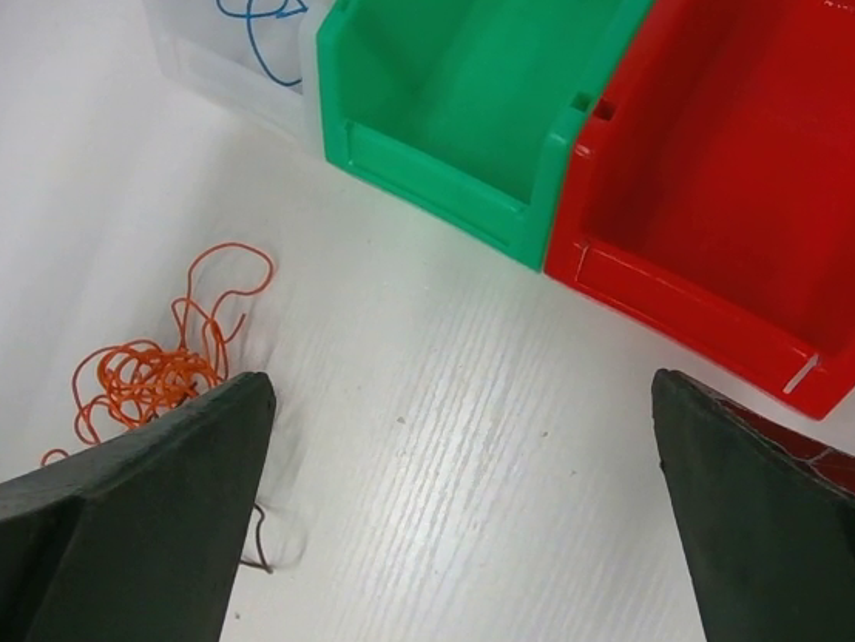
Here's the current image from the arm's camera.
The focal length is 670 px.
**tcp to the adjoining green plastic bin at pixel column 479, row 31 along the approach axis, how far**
Approx. 9.5 inches.

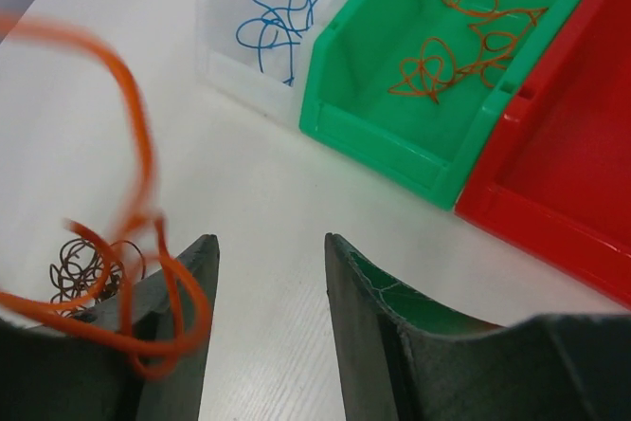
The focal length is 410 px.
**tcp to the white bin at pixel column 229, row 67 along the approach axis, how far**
Approx. 8.2 inches.

